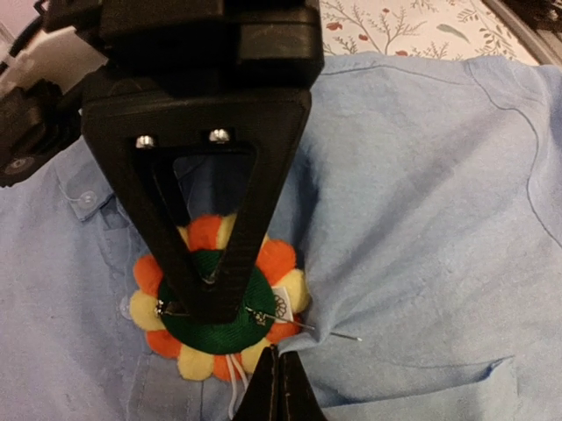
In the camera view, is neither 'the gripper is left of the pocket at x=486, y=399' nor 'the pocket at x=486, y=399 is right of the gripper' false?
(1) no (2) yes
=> 2
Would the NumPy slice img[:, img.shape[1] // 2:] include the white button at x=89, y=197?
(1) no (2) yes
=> 1
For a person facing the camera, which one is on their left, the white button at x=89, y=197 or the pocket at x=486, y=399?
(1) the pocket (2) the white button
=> 1
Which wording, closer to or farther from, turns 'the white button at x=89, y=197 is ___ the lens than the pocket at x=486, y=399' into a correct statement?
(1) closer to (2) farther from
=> 2
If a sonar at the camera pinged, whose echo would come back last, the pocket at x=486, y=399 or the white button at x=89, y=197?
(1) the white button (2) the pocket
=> 1
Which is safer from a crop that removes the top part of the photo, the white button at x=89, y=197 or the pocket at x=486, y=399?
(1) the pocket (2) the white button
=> 1
